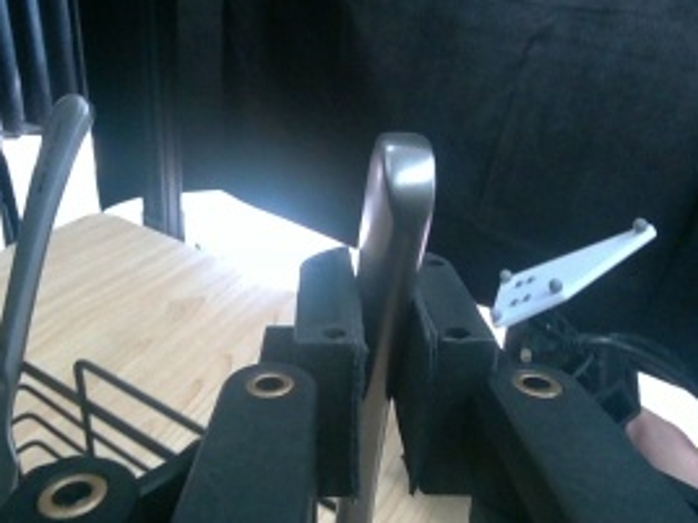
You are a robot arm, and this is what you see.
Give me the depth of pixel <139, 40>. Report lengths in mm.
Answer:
Maybe 1277 millimetres.
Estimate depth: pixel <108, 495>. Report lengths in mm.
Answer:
Approximately 55 millimetres.
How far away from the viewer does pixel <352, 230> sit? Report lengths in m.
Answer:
Depth: 1.419 metres.
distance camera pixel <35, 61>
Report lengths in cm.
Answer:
Depth: 207.0 centimetres.
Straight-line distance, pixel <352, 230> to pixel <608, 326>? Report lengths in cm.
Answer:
Around 61.0 centimetres.
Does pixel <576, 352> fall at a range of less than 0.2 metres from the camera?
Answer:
No
